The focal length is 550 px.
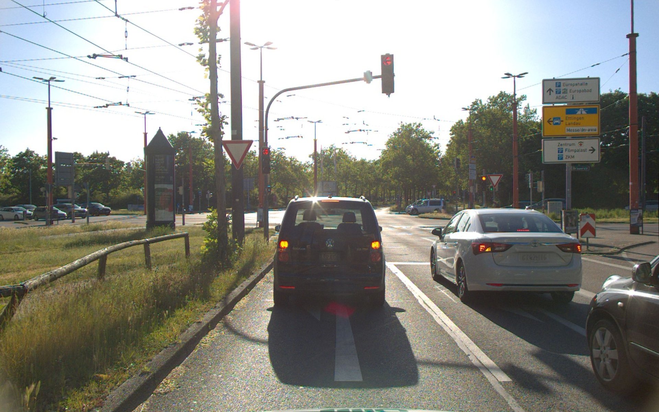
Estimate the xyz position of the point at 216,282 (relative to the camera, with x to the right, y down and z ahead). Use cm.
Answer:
(-194, 125, 911)

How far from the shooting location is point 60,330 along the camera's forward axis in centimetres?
513

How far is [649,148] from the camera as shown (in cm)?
6072

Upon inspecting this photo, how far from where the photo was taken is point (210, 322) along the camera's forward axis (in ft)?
21.8

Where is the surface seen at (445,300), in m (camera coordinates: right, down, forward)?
(1.80, 1.51, 9.00)

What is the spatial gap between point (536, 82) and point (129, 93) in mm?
16216

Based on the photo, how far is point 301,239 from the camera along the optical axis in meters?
7.88

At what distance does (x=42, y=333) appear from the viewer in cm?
485

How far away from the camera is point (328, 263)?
7797 mm

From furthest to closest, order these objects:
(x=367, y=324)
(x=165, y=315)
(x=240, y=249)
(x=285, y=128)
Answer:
(x=285, y=128) > (x=240, y=249) > (x=367, y=324) > (x=165, y=315)

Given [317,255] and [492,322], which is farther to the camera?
[317,255]

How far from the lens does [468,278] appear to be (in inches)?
346

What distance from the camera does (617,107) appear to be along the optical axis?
2551 inches

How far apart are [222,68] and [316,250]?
634 centimetres

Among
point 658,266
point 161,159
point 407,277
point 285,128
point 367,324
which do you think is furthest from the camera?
point 285,128

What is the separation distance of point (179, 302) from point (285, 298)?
1659 mm

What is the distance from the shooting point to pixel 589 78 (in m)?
22.2

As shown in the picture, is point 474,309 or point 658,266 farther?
point 474,309

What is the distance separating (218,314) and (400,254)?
10.9 meters

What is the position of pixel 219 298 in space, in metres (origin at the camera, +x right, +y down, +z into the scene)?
(-1.69, 1.33, 8.11)

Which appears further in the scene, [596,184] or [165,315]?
[596,184]

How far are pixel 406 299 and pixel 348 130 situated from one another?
2213 centimetres

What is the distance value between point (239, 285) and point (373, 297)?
2457 millimetres
